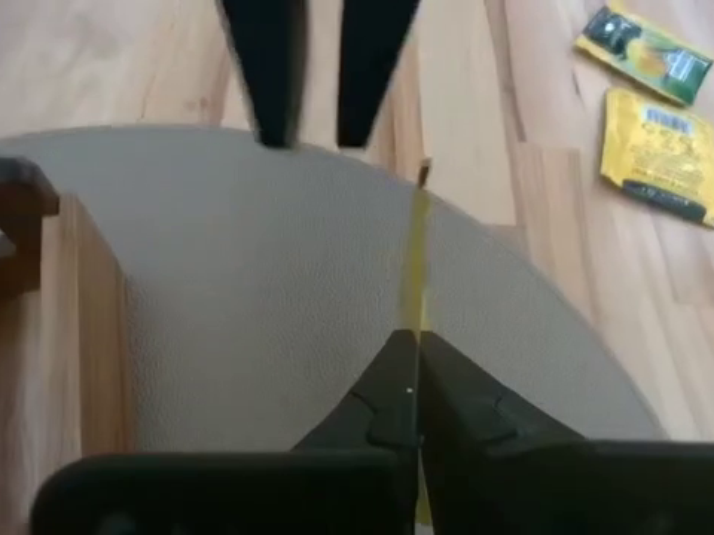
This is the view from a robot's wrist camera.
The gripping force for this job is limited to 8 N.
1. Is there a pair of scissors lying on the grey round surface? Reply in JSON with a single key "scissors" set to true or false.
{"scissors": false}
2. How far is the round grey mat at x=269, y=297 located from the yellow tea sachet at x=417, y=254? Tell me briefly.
Straight line: 6 cm.
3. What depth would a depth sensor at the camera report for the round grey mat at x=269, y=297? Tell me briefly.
Estimated at 18 cm.
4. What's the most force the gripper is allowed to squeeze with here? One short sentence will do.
The gripping force is limited to 8 N.
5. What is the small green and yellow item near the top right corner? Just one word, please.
Sachet
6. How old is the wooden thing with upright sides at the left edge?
Can't tell from the photo.
